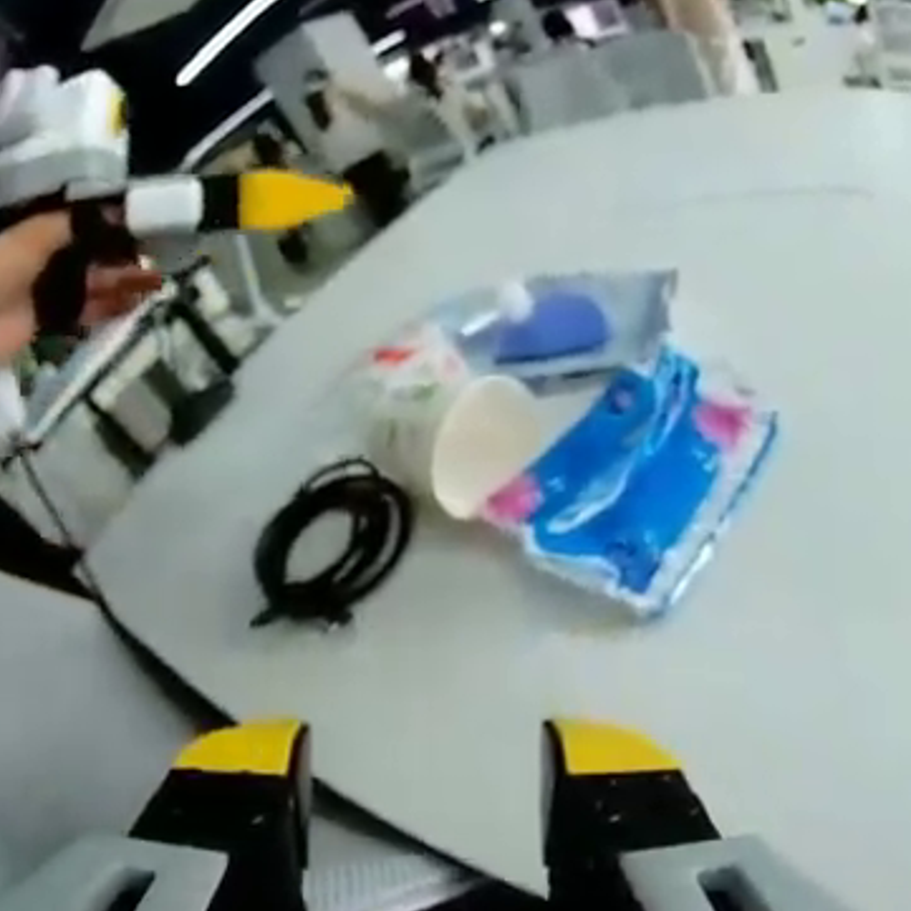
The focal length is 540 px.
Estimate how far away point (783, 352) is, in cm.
25.1
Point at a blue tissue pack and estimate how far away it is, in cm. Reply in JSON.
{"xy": [622, 511], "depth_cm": 21.7}
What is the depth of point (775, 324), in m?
0.268
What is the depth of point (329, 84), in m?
2.757
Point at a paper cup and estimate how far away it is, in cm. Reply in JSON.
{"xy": [452, 435], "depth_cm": 25.2}
